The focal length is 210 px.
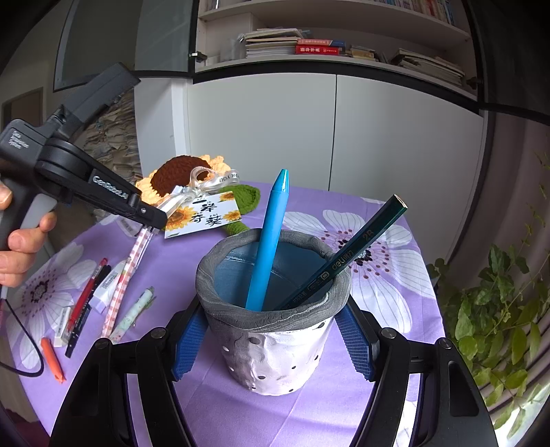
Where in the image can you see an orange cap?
(51,359)

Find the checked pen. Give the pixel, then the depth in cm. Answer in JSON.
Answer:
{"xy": [127, 271], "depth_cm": 16.3}

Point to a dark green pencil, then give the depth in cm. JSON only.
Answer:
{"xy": [347, 258], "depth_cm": 8.1}

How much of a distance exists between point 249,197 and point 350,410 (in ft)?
1.141

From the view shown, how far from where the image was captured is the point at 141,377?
0.155 ft

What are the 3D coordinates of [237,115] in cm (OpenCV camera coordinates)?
(-11.6, -39.2, 60.9)

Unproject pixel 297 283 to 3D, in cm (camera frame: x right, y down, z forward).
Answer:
(1.5, 3.0, 12.8)

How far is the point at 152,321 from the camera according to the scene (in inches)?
6.62

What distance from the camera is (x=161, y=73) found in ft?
1.477

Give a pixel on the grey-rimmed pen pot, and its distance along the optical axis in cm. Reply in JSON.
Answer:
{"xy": [275, 344], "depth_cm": 7.5}

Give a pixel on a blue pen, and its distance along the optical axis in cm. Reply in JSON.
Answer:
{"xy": [268, 240], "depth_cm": 11.1}

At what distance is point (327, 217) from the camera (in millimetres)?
351

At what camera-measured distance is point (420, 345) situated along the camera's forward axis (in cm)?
6.4

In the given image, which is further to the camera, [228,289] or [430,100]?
[430,100]

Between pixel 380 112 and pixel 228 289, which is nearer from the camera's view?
pixel 228 289

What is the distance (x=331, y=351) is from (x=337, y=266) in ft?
0.350

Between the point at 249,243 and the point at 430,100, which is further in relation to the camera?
the point at 430,100

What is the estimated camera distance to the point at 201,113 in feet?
2.087

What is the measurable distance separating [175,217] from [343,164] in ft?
1.679

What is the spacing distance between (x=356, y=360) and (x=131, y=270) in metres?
0.195

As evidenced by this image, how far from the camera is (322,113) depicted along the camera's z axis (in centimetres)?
53.8

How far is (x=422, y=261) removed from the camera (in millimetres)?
242
